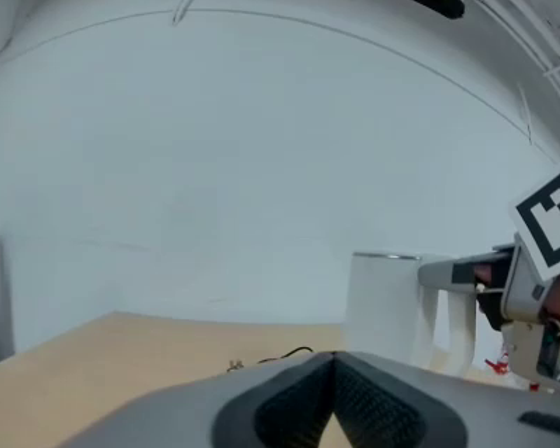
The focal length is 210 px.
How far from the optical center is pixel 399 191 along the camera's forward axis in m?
0.78

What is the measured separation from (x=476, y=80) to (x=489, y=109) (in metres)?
0.24

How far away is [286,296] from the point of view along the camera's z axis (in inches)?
27.49

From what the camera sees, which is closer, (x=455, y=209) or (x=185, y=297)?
(x=185, y=297)

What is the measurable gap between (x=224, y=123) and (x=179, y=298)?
2.020 ft

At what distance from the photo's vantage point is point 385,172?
0.78 meters

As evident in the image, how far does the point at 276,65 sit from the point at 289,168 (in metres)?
0.47

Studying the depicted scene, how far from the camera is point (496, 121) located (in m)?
0.91

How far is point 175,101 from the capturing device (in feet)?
2.46

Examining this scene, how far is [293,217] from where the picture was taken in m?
0.73

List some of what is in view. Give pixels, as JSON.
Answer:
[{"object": "kettle", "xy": [384, 307]}]

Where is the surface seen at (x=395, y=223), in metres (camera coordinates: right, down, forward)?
(0.454, -0.011, 0.757)

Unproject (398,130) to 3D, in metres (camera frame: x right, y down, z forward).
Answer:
(0.498, -0.430, 0.810)

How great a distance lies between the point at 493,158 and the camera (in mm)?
861

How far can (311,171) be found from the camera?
75.4 cm

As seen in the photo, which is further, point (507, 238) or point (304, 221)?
point (507, 238)

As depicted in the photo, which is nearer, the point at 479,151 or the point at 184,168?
the point at 184,168

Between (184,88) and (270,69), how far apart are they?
1.123ft
